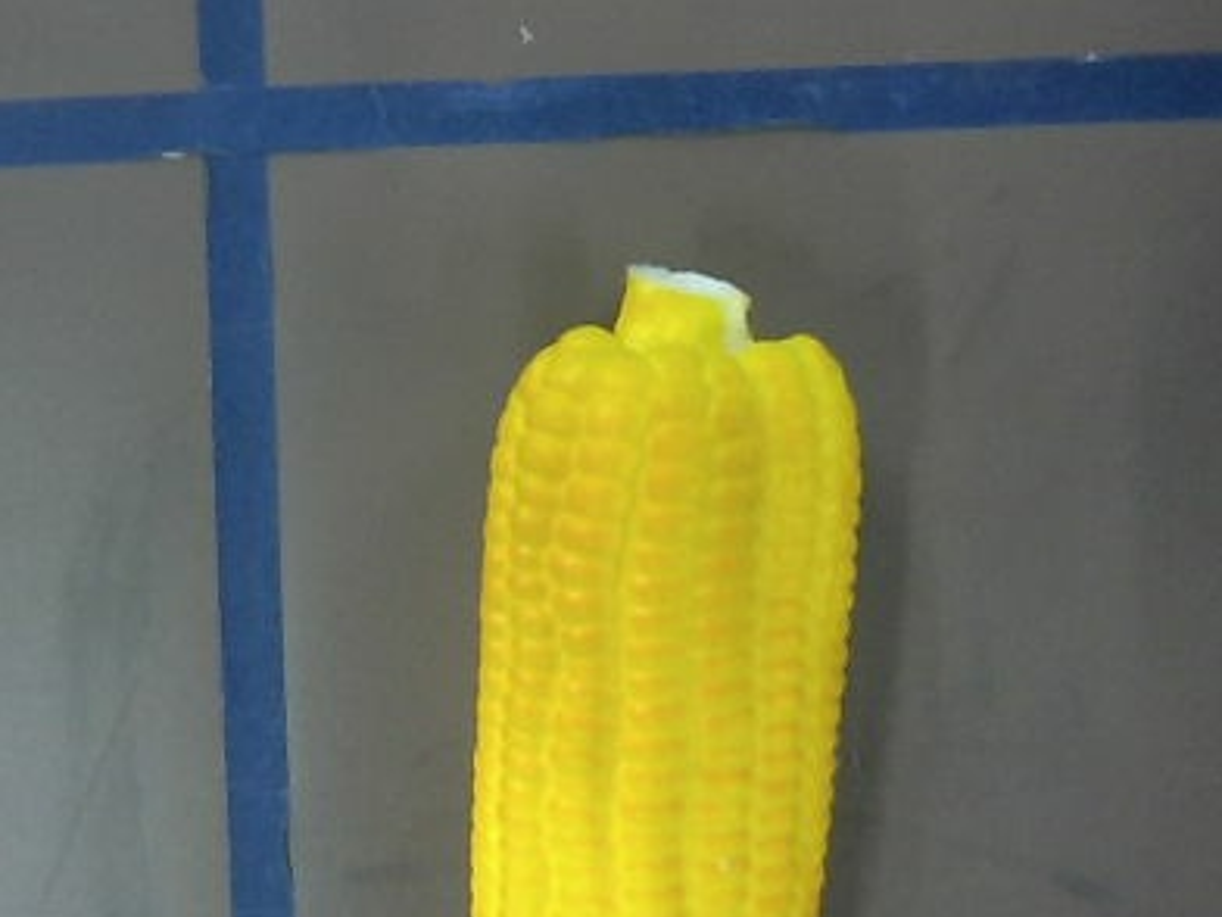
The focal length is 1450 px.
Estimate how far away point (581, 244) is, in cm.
21.9
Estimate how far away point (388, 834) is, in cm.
22.8
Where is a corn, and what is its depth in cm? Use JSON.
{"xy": [674, 460], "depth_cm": 17.8}
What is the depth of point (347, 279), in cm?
22.0
